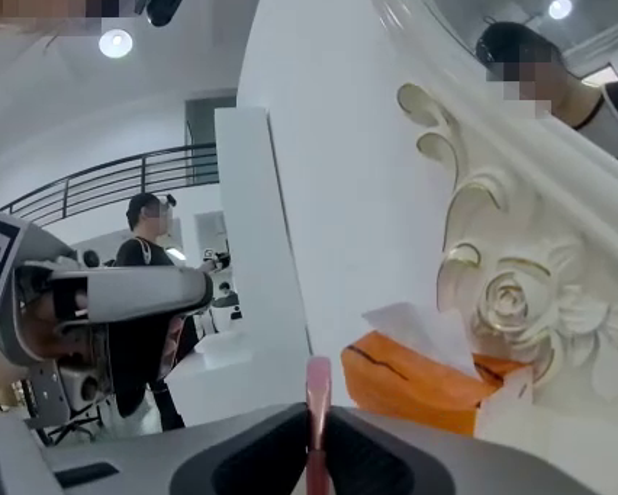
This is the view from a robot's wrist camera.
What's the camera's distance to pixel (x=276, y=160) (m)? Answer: Somewhere near 0.960 m.
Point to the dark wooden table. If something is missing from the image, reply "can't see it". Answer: can't see it
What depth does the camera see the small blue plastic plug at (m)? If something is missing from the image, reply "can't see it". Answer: can't see it
